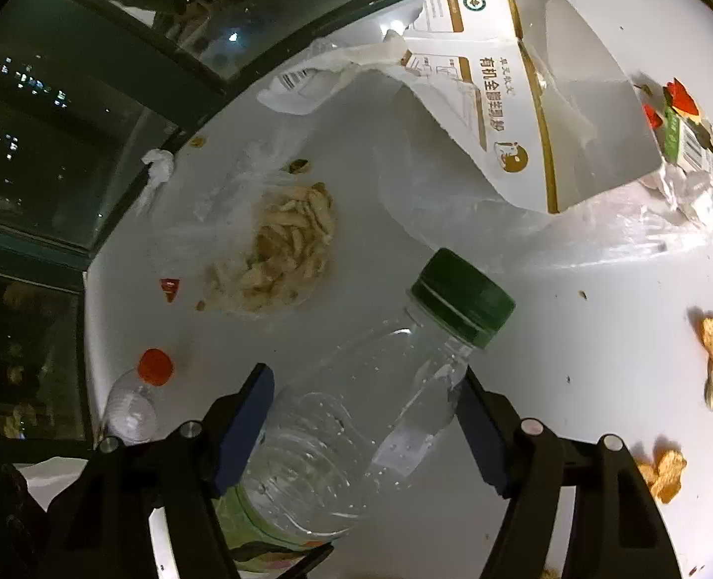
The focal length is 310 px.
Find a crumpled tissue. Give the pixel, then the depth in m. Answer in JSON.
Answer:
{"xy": [156, 175], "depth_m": 0.310}

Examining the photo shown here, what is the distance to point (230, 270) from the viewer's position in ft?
0.559

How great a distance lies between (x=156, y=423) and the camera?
240mm

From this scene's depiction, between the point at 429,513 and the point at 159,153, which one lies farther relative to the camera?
the point at 159,153

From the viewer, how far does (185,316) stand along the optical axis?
242 millimetres

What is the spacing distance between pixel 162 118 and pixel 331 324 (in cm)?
34.4

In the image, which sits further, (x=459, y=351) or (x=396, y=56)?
(x=396, y=56)

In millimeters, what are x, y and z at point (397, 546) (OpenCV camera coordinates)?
(24, 150, 129)

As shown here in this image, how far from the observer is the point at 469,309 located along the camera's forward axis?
82mm

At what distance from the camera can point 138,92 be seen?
8.58 inches

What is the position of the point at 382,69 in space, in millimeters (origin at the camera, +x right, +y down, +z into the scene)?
(9, -79, 88)

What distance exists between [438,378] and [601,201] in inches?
5.03

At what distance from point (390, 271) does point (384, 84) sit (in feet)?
0.480

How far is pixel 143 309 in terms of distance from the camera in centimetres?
28.9

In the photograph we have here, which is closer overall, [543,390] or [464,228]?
[543,390]

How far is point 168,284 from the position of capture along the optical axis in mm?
260

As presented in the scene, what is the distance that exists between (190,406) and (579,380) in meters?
0.282

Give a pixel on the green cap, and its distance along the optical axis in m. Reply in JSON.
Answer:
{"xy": [462, 297], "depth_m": 0.083}

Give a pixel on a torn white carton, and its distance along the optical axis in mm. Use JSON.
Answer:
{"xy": [537, 113], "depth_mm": 135}

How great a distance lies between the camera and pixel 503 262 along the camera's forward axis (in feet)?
0.448
